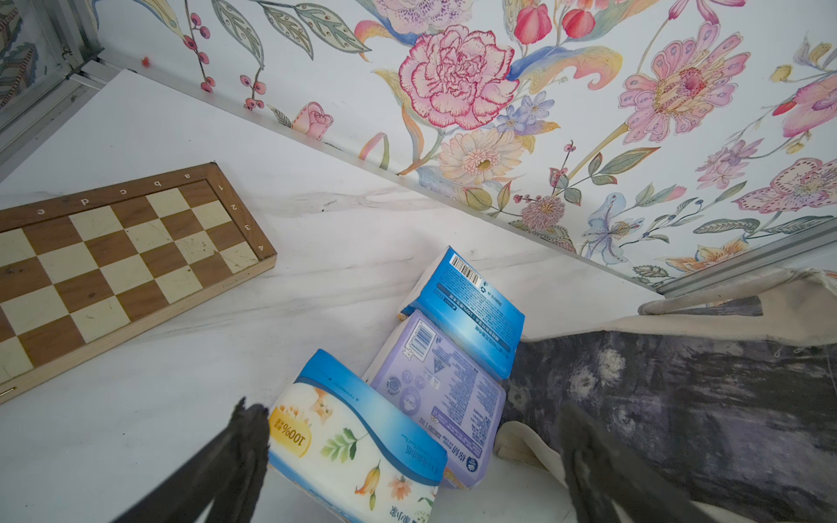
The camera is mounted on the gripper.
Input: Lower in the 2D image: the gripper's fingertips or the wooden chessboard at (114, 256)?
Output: In the 2D image, the gripper's fingertips appear lower than the wooden chessboard at (114, 256).
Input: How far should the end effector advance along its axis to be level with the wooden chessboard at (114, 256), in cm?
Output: 15.0cm or so.
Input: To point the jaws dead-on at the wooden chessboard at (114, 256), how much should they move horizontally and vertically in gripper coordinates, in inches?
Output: Move the gripper 9.6in left and 0.8in down.
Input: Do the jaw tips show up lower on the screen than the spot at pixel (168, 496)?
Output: No.
